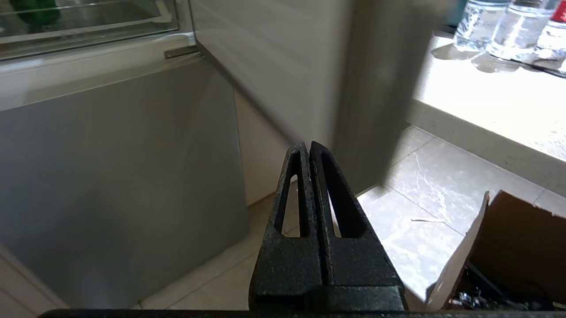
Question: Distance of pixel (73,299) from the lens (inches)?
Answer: 31.2 inches.

